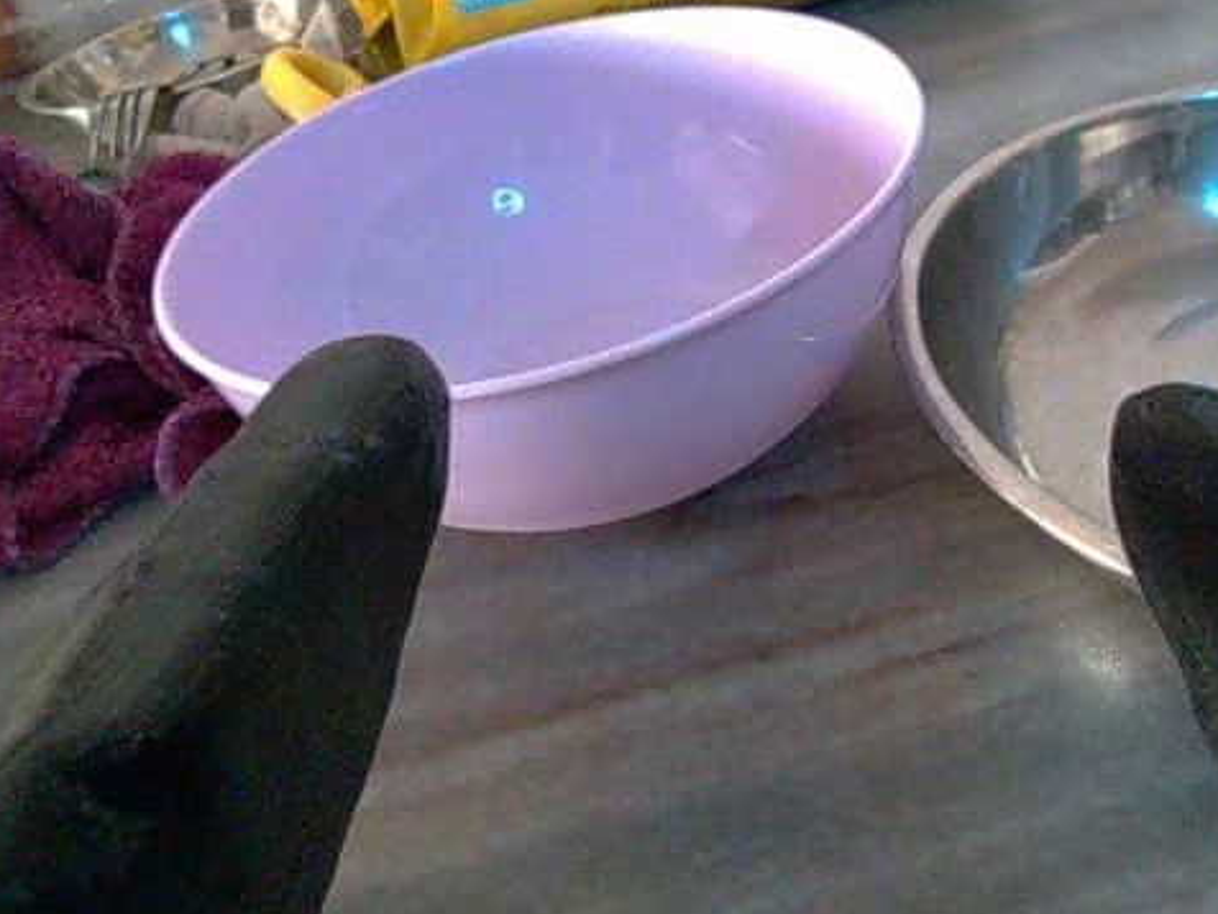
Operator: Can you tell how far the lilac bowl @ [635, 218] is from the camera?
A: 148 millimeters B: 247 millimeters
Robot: B
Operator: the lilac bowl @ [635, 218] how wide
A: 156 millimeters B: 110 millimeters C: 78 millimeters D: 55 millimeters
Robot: B
